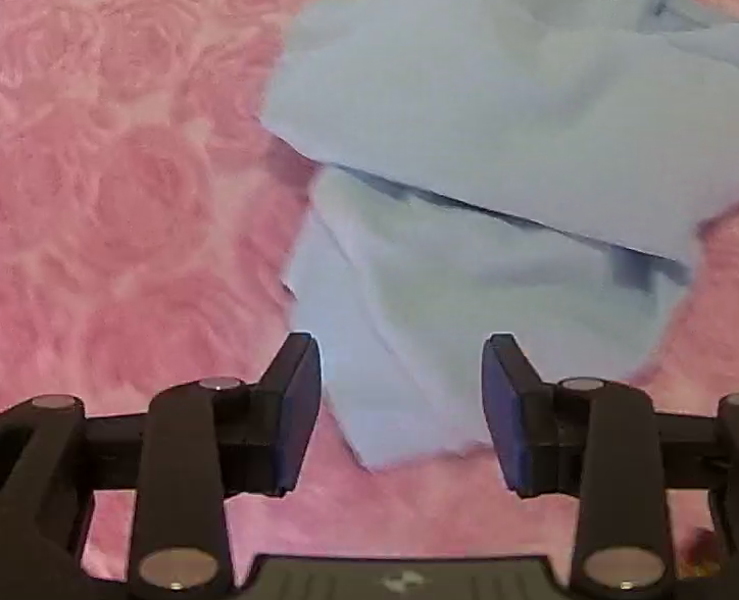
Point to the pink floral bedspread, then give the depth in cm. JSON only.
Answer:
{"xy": [30, 88], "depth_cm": 61.8}

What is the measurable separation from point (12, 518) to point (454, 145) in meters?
0.455

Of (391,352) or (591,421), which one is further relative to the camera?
(391,352)

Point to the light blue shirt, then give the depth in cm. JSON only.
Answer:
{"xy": [540, 169], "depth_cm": 49.4}

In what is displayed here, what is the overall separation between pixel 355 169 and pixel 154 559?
0.447 m

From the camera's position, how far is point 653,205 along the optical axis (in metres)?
0.493

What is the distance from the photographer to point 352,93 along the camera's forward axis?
1.689ft

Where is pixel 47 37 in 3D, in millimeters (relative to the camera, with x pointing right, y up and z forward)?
(-310, 238, 645)

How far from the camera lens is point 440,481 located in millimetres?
462

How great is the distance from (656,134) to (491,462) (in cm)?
26.0

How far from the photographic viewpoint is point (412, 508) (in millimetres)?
456

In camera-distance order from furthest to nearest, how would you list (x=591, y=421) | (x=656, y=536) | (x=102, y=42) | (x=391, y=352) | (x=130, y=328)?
(x=102, y=42) > (x=130, y=328) > (x=391, y=352) > (x=591, y=421) > (x=656, y=536)

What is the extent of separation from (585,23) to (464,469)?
1.285 feet

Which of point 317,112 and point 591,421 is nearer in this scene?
point 591,421

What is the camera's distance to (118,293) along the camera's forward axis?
0.529 metres

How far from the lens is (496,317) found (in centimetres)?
46.8

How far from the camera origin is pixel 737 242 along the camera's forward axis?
52.1cm

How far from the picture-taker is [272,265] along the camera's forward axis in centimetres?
53.4

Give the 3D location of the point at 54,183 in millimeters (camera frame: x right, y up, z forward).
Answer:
(-256, 87, 573)
